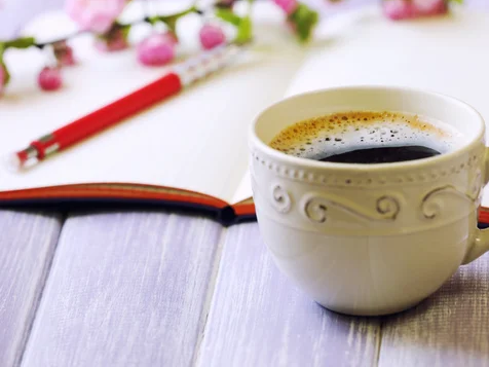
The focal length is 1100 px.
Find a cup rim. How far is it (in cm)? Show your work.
Pixel: (364, 168)
Opposite edges: (249, 139), (485, 131)
Size in the image = √((485 - 249)² + (139 - 131)²) = 236 px
Real size ≈ 7.7 cm
Depth = focal length · real size / size in the image = 1100 · 7.7 / 236 = 35.9 cm
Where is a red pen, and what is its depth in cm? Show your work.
Pixel: (124, 106)
Opposite edges: (11, 166), (239, 48)
Size in the image = √((239 - 11)² + (166 - 48)²) = 257 px
Real size ≈ 13.3 cm
Depth = focal length · real size / size in the image = 1100 · 13.3 / 257 = 56.9 cm
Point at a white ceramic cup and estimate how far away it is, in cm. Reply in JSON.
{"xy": [379, 205], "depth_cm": 35.4}
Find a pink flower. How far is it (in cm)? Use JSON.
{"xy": [96, 0], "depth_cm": 66.9}
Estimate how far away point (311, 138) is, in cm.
40.9
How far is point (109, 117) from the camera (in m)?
0.557
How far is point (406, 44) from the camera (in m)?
0.657
